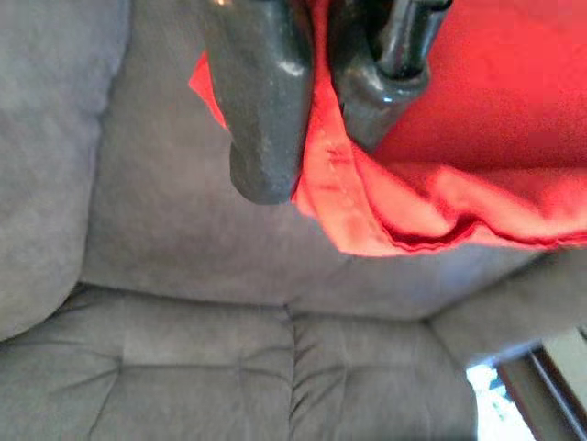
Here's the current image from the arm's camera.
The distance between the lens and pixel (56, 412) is 0.54 meters.
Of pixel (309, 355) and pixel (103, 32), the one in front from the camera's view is pixel (103, 32).
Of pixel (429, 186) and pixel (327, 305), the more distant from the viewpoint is pixel (327, 305).
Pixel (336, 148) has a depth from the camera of 0.06 meters.
